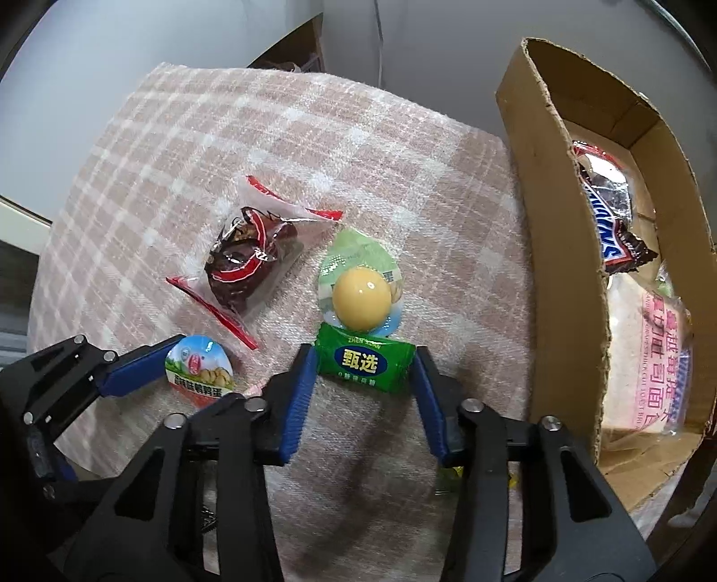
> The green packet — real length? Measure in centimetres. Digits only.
4.2
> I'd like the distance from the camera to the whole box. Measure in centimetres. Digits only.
12.5
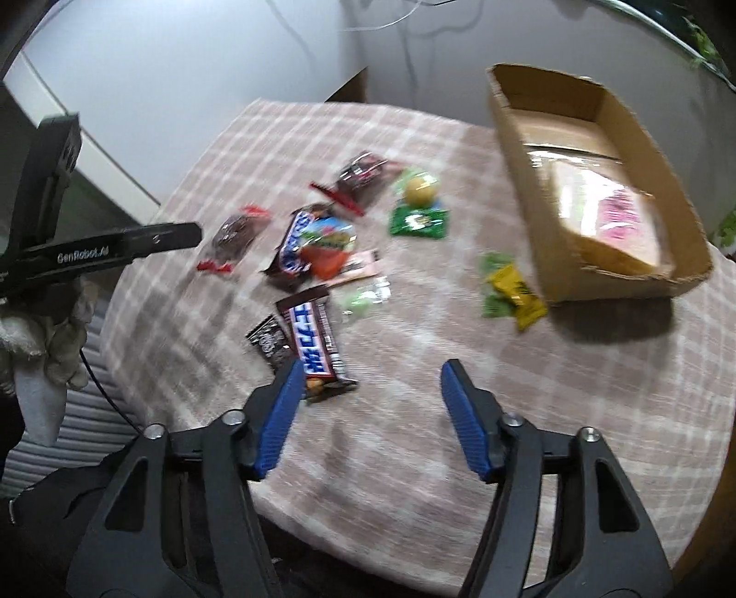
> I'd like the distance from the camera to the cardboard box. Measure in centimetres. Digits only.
24.5
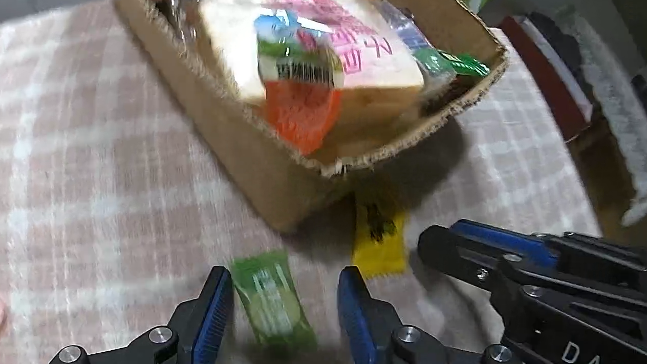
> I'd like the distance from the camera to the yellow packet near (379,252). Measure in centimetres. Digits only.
14.3
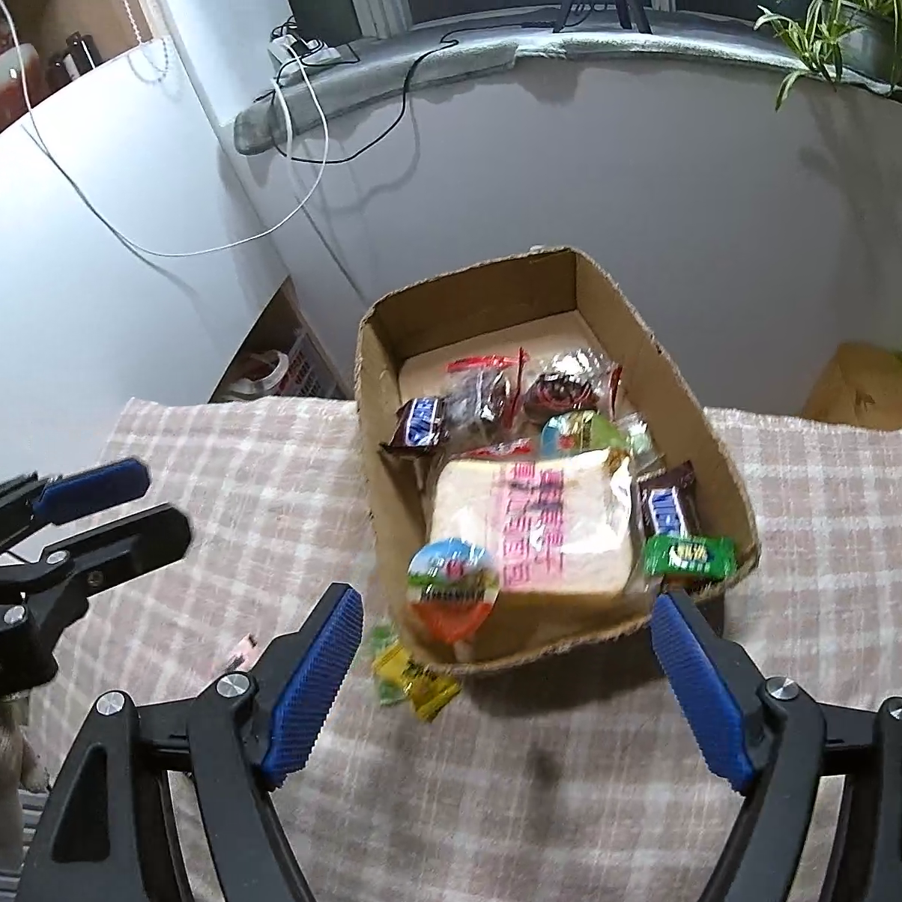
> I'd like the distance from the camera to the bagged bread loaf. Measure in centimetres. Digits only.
22.5
